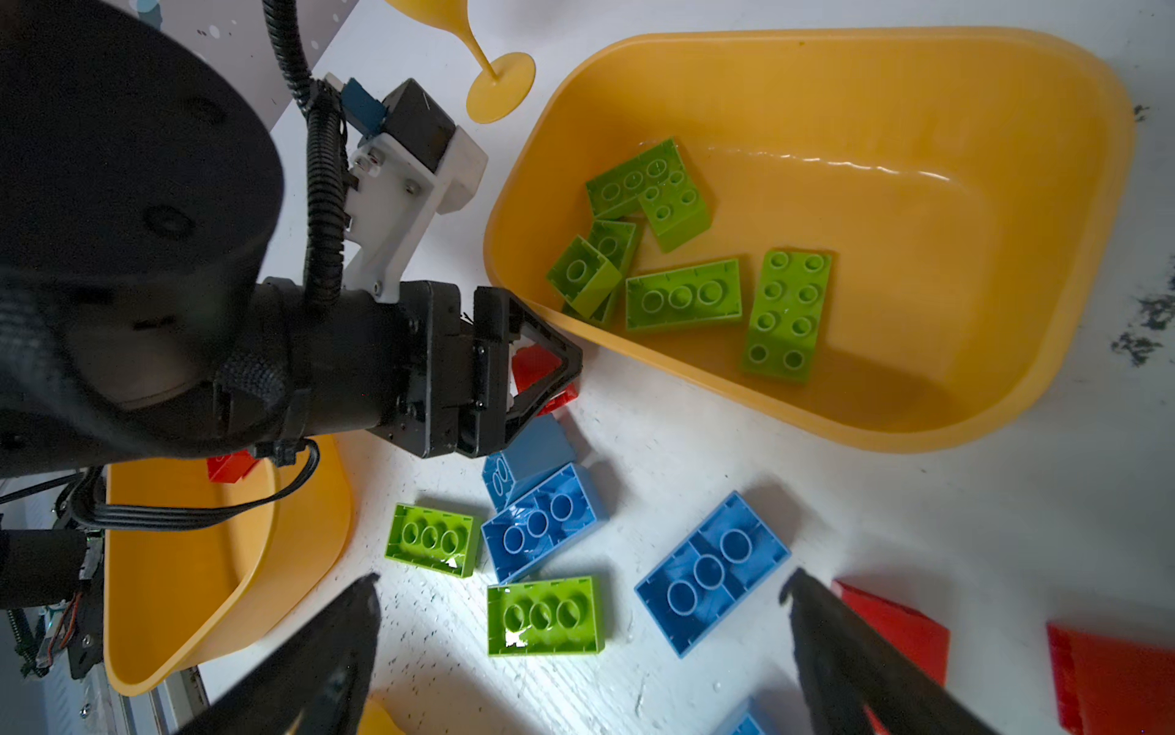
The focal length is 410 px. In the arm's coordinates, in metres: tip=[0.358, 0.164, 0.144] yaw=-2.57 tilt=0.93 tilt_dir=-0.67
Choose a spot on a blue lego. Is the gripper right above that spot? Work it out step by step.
Blue lego: pixel (724, 560)
Where the gripper would land: (678, 570)
Offset right in the picture: about 0.021 m
Offset up in the picture: about 0.005 m
Picture right, in the arm's axes = (cos(yaw), sin(yaw)) = (cos(-2.57), sin(-2.57)) = (-0.841, -0.541)
Picture up, in the arm's axes = (-sin(yaw), cos(yaw)) = (0.541, -0.841)
Move = offset right * picture right + offset up * picture up = 0.021 * (-0.841, -0.541) + 0.005 * (0.541, -0.841) = (-0.015, -0.016) m
Goal = tip + move = (0.358, 0.164) + (-0.015, -0.016) = (0.343, 0.148) m
Length of the move = sqrt((-0.015)^2 + (-0.016)^2) = 0.022 m
Lined up (within 0.02 m)? 0.022 >= 0.02, so no
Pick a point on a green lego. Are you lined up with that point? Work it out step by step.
Green lego: pixel (544, 616)
Where the gripper would land: (678, 570)
Offset right in the picture: about -0.075 m
Offset up in the picture: about -0.023 m
Picture right, in the arm's axes = (cos(yaw), sin(yaw)) = (cos(-2.57), sin(-2.57)) = (-0.841, -0.541)
Picture up, in the arm's axes = (-sin(yaw), cos(yaw)) = (0.541, -0.841)
Move = offset right * picture right + offset up * picture up = -0.075 * (-0.841, -0.541) + (-0.023) * (0.541, -0.841) = (0.051, 0.060) m
Goal = tip + move = (0.358, 0.164) + (0.051, 0.060) = (0.409, 0.224) m
Length of the move = sqrt(0.051^2 + 0.060^2) = 0.079 m
Lined up (within 0.02 m)? 0.079 >= 0.02, so no
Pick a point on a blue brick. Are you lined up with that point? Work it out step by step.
Blue brick: pixel (540, 450)
Where the gripper would land: (678, 570)
Offset right in the picture: about -0.070 m
Offset up in the picture: about 0.056 m
Picture right, in the arm's axes = (cos(yaw), sin(yaw)) = (cos(-2.57), sin(-2.57)) = (-0.841, -0.541)
Picture up, in the arm's axes = (-sin(yaw), cos(yaw)) = (0.541, -0.841)
Move = offset right * picture right + offset up * picture up = -0.070 * (-0.841, -0.541) + 0.056 * (0.541, -0.841) = (0.089, -0.009) m
Goal = tip + move = (0.358, 0.164) + (0.089, -0.009) = (0.447, 0.155) m
Length of the move = sqrt(0.089^2 + (-0.009)^2) = 0.089 m
Lined up (within 0.02 m)? 0.089 >= 0.02, so no
